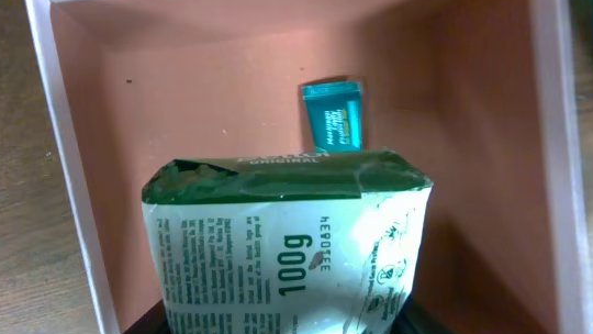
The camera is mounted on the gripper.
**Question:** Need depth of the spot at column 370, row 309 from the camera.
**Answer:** 0.07 metres

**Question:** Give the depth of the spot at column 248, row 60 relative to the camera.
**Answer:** 0.21 metres

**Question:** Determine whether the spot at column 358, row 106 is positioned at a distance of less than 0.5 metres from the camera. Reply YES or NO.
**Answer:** YES

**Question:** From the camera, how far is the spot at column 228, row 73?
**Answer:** 0.21 metres

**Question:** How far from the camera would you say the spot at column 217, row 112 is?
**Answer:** 0.21 metres

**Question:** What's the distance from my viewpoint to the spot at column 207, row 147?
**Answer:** 0.21 metres

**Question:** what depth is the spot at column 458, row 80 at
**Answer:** 0.21 metres

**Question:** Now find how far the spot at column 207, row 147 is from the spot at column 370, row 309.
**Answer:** 0.16 metres

